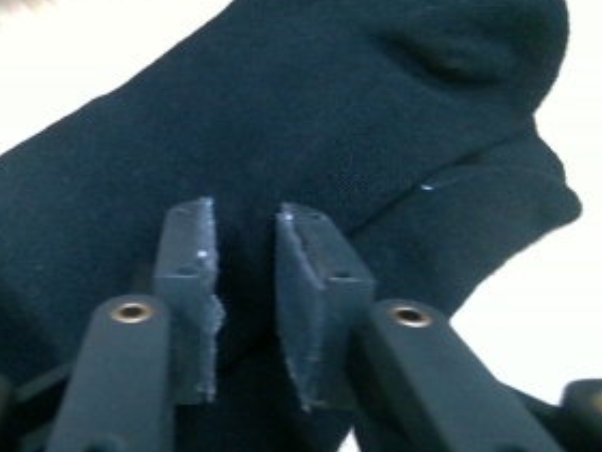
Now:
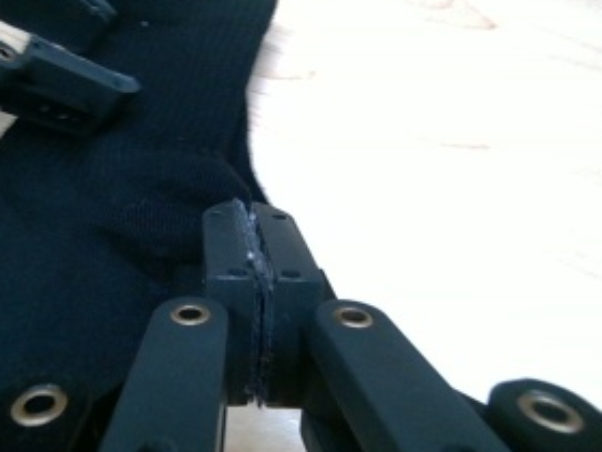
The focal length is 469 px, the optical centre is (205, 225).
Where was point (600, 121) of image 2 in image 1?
out of view
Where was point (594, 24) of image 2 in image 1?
out of view
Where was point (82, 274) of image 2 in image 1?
[394, 164]
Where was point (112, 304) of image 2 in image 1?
[430, 201]
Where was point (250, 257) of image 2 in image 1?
moved
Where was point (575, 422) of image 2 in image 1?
on the gripper
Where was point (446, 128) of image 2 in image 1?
out of view
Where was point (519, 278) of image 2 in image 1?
out of view
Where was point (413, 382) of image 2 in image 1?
on the gripper
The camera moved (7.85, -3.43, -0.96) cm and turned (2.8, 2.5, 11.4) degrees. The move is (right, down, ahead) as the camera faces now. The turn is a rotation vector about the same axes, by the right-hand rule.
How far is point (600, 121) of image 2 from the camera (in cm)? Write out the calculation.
Match in image 1: out of view, so can't triangulate
Depth: about 15.8 cm
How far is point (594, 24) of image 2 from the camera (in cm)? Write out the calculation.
Match in image 1: out of view, so can't triangulate
Depth: about 18.2 cm
